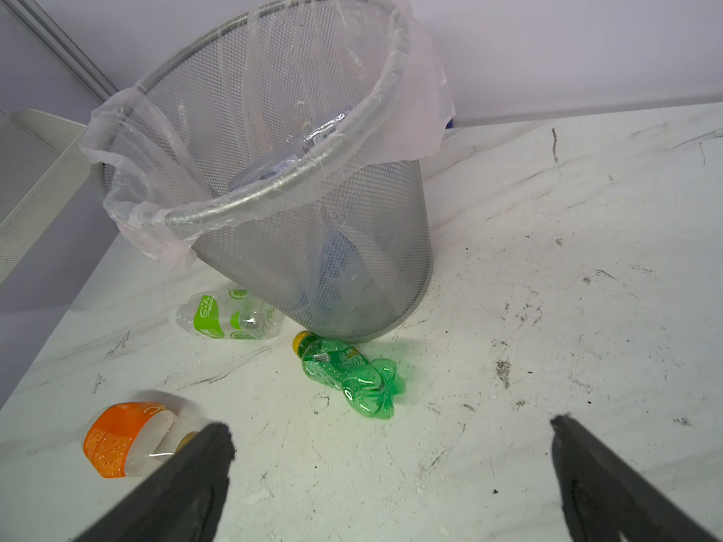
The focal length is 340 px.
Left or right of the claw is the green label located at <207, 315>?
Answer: left
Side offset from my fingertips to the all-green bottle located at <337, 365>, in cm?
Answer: left: 5.0 cm
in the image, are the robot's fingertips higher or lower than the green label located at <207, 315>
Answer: lower
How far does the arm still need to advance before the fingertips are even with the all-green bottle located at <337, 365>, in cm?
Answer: 21.2 cm
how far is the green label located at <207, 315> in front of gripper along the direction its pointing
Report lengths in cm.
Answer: 29.7 cm
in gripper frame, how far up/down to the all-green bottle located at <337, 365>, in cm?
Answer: down: 18.9 cm
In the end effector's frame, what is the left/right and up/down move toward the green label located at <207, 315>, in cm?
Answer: left: 23.1 cm, down: 19.0 cm
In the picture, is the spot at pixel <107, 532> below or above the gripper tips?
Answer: below
